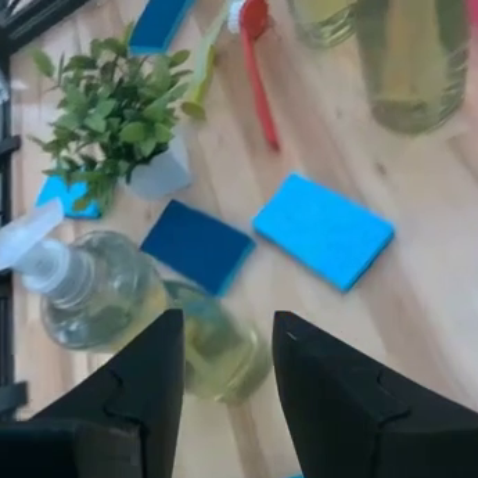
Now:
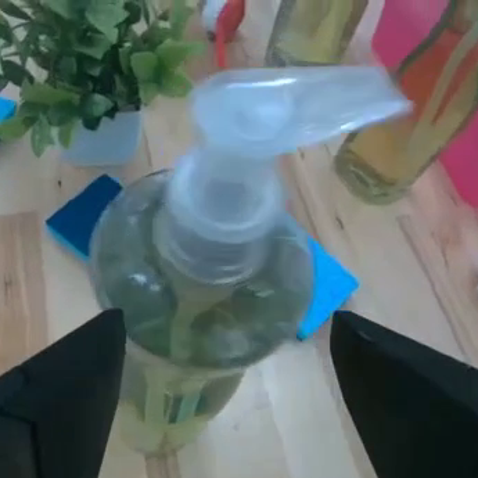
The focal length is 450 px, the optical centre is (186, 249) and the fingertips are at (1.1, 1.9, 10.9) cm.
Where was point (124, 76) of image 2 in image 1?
[130, 142]
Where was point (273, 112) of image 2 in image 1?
[21, 238]
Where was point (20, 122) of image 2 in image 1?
[91, 192]
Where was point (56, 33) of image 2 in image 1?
[80, 136]
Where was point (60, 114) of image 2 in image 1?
[105, 180]
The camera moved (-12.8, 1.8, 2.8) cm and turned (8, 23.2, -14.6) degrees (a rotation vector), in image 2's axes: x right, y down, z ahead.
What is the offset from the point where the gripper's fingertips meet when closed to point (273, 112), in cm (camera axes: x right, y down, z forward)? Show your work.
Match in image 1: (21, 238)
Lens distortion: small
Corrected for the turn = (21, 238) rotated by (-8, -23.2, 14.6) degrees = (-234, 226)
Disparity in x = -234 - 273 = -507 px
Pixels from centre = -234 - 186 = -420 px
Depth = (focal length * move right - pixels from centre * move ahead) / disparity = (450 * (-12.8) - (-420) * 2.8) / (-507) = (-5760 - (-1176)) / (-507) = -4584 / (-507) = 9.0 cm
Right of the camera = (x - centre x) * depth / focal length = (273 - 186) * 9.0 / 450 = 1.7 cm
Down from the camera = (y - centre y) * depth / focal length = (112 - 249) * 9.0 / 450 = -2.7 cm
From the fingertips = (right, down, depth) - fingertips = (1.7, -2.7, 9.0) - (1.1, 1.9, 10.9) = (0.6, -4.6, -1.9) cm
Between the fingers? no
